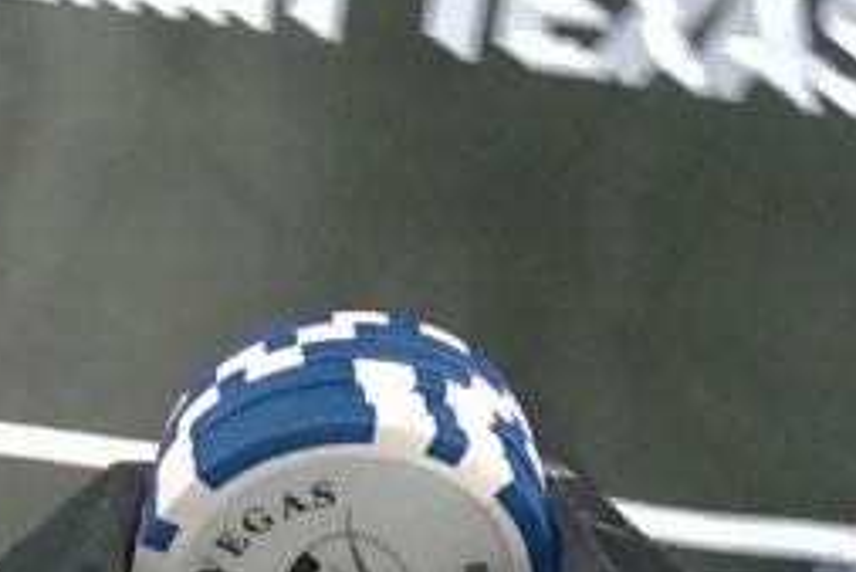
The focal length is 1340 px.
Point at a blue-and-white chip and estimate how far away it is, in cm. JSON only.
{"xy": [346, 563], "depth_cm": 12.1}
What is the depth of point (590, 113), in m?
0.265
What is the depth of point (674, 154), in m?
0.267
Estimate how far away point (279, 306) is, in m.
0.276
